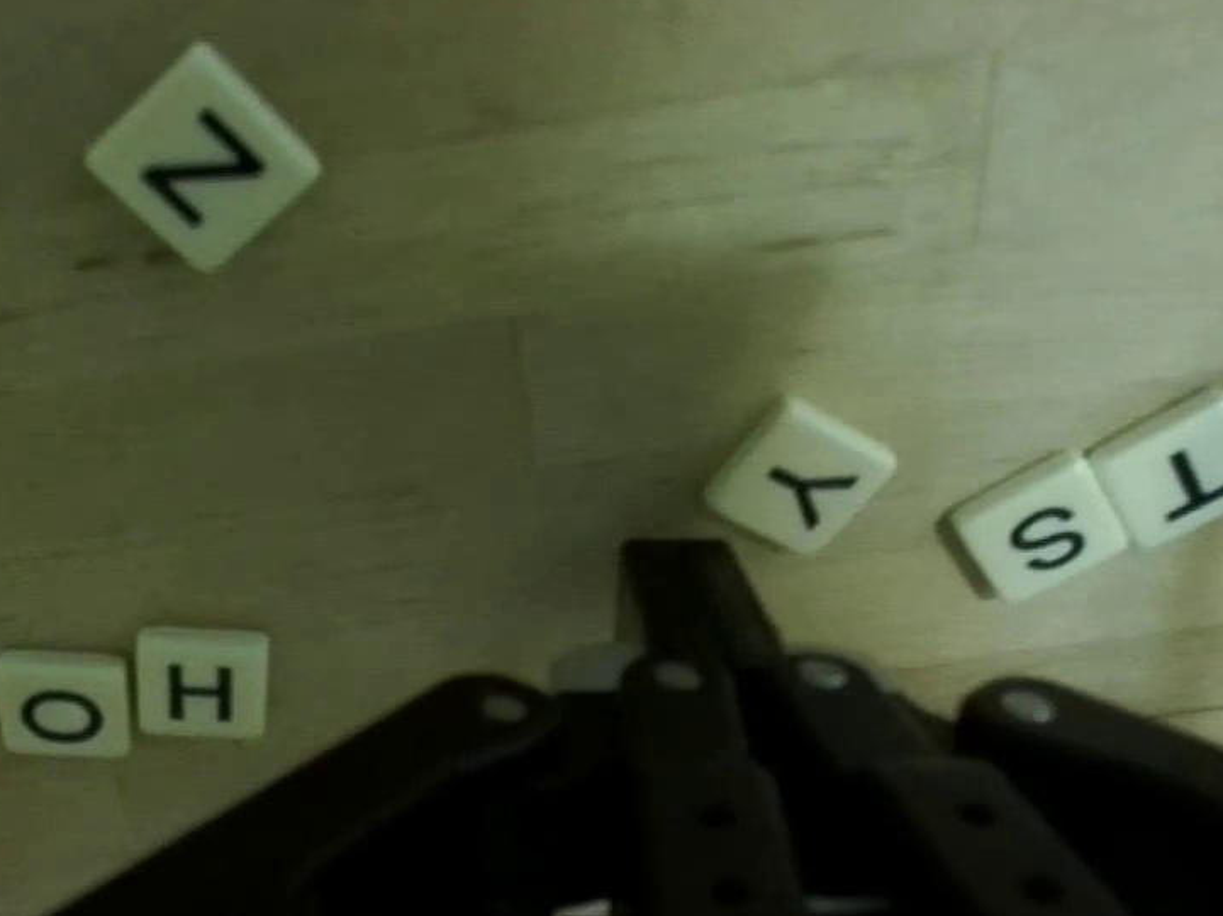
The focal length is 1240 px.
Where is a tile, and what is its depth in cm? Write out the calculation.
Position in the image: (199, 158)
Edge pixels: (141, 99), (267, 225)
Size in pixels = √((267 - 141)² + (225 - 99)²) = 178 px
Real size ≈ 1.8 cm
Depth = focal length · real size / size in pixels = 1240 · 1.8 / 178 = 12.5 cm
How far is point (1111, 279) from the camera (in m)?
0.152
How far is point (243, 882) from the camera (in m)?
0.095
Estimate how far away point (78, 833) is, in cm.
20.4
